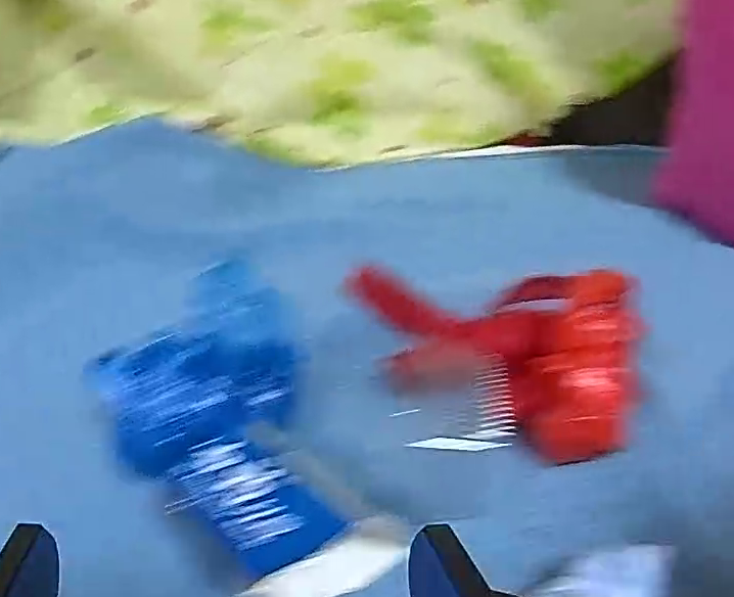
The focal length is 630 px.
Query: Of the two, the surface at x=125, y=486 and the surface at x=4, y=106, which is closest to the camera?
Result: the surface at x=125, y=486
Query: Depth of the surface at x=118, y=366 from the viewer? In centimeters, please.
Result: roughly 28.4 centimetres
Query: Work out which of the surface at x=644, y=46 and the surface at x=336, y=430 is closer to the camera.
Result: the surface at x=336, y=430
